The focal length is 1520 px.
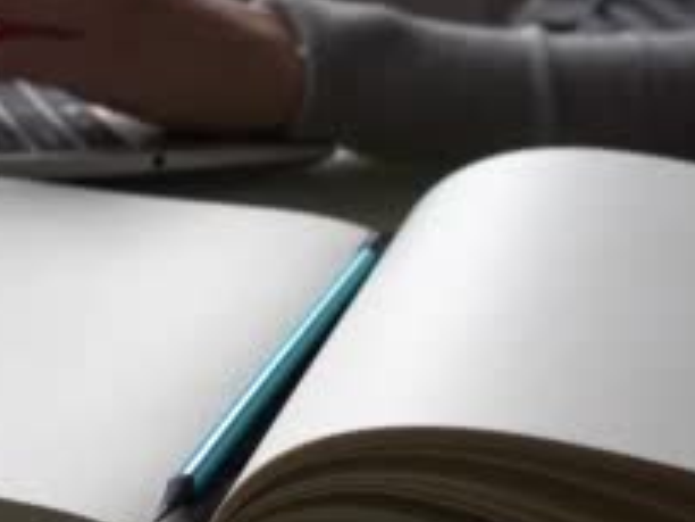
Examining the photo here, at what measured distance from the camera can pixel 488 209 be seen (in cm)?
48

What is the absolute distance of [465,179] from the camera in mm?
516

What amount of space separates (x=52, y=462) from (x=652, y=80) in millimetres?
424

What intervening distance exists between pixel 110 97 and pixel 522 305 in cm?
30

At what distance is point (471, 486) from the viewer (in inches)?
13.3

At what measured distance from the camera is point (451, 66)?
0.69 m

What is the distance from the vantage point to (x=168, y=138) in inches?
26.1

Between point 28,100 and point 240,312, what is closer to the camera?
point 240,312

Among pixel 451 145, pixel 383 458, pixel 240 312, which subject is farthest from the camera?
pixel 451 145

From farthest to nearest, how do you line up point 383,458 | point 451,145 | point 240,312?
point 451,145 > point 240,312 > point 383,458

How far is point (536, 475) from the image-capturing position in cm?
34

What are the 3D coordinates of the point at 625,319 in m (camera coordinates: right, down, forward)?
(0.07, 0.01, 0.39)

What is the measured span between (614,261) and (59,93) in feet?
1.19

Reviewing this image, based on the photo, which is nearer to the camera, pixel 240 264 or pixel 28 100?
pixel 240 264

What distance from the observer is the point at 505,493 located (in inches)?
13.3

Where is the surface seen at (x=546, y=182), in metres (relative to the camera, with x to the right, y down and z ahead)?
(0.06, -0.02, 0.49)

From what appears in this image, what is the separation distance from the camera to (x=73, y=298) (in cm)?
47

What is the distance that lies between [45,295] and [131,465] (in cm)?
11

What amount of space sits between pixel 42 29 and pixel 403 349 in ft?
1.08

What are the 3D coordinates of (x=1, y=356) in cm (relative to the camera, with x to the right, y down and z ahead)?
(-10, 3, 43)

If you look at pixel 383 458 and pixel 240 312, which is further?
pixel 240 312

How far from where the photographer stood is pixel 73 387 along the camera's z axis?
0.42 m

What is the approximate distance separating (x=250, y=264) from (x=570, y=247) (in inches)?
4.6
